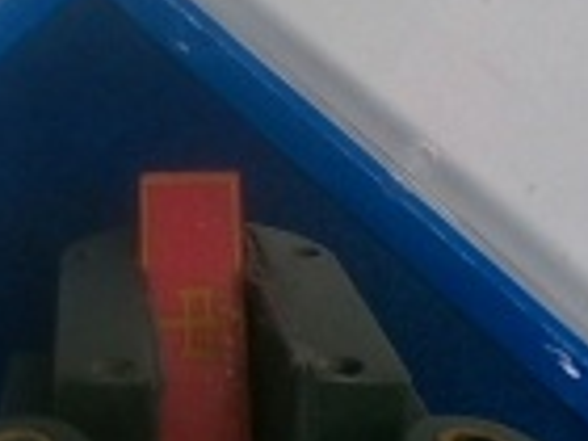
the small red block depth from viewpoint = 9.3 centimeters
